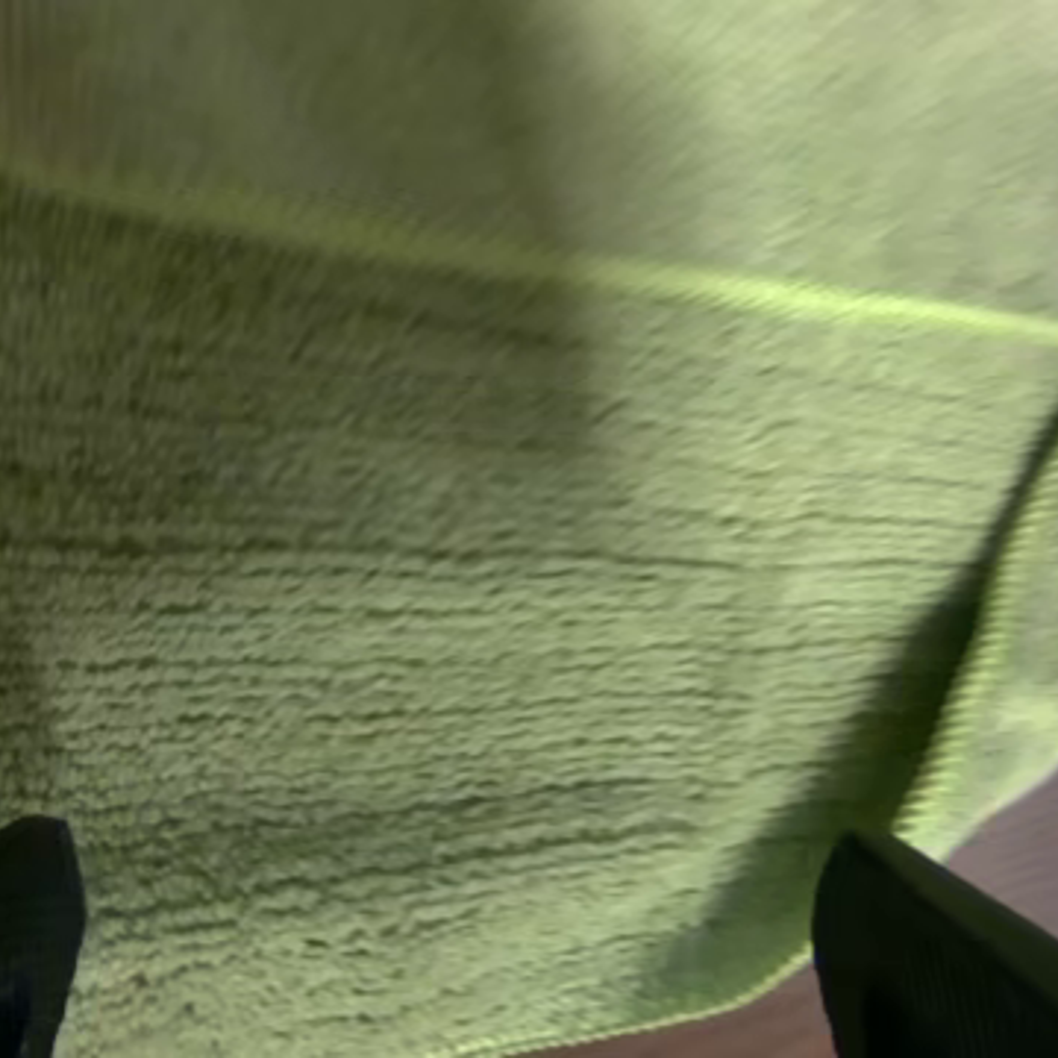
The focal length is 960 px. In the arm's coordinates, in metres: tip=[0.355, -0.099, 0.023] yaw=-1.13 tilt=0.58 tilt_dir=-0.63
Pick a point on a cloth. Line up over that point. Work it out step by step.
Cloth: pixel (474, 589)
Where the gripper would land: (296, 740)
Error right in the picture: about 0.026 m
Error up in the picture: about 0.018 m
Picture right, in the arm's axes = (cos(yaw), sin(yaw)) = (cos(-1.13), sin(-1.13)) = (0.427, -0.904)
Picture up, in the arm's axes = (-sin(yaw), cos(yaw)) = (0.904, 0.427)
Move = error right * picture right + error up * picture up = 0.026 * (0.427, -0.904) + 0.018 * (0.904, 0.427) = (0.027, -0.016) m
Goal = tip + move = (0.355, -0.099) + (0.027, -0.016) = (0.382, -0.115) m
Distance to move = sqrt(0.027^2 + (-0.016)^2) = 0.031 m
Already lined up (within 0.02 m)? 0.031 >= 0.02, so no
